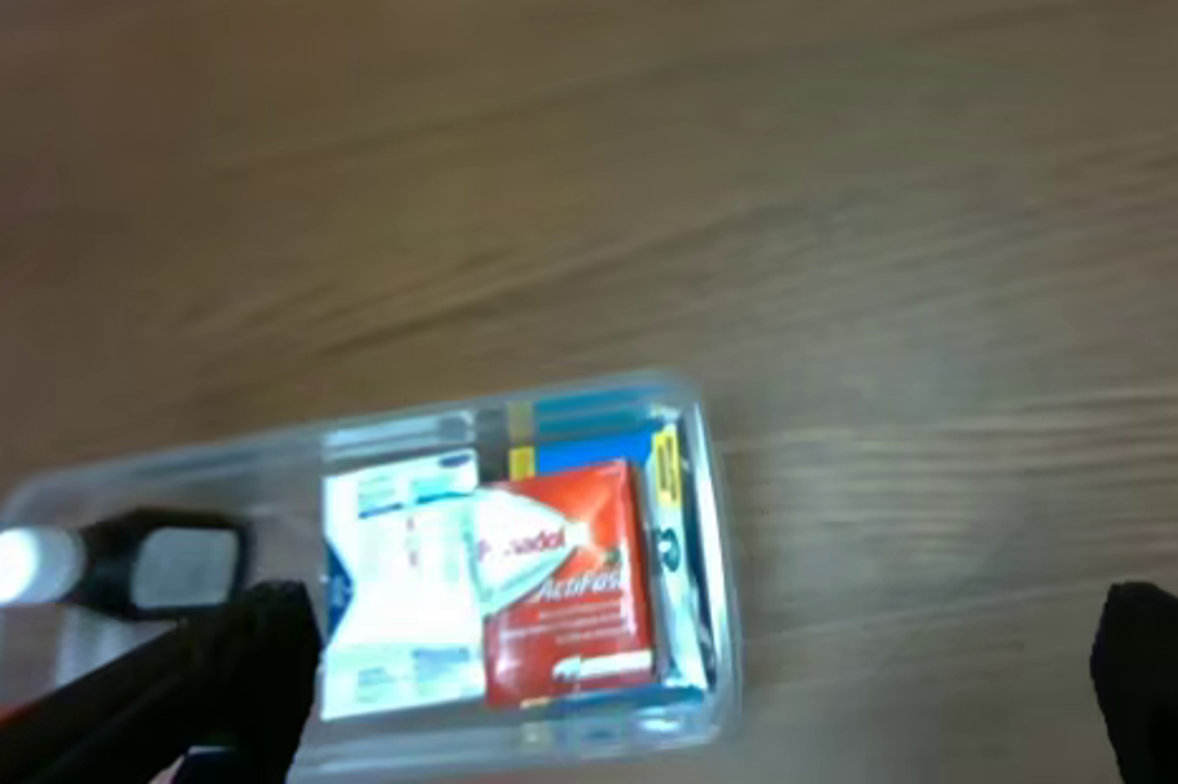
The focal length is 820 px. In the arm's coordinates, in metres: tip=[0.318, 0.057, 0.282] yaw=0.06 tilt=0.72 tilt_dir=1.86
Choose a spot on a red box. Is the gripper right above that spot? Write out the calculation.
Red box: at (568, 646)
Spot straight below the gripper: (820, 571)
Gap right in the image ≈ -0.094 m
Gap up in the image ≈ -0.028 m
Image right, in the arm's axes = (cos(yaw), sin(yaw)) = (cos(0.06), sin(0.06)) = (0.998, 0.060)
Image up, in the arm's axes = (-sin(yaw), cos(yaw)) = (-0.060, 0.998)
Move = gap right × image right + gap up × image up = -0.094 × (0.998, 0.060) + (-0.028) × (-0.060, 0.998) = (-0.092, -0.034) m
Goal = tip + move = (0.318, 0.057) + (-0.092, -0.034) = (0.226, 0.023) m
Distance to move = √((-0.092)² + (-0.034)²) = 0.098 m
Lined up (within 0.02 m)? 0.098 ≥ 0.02, so no
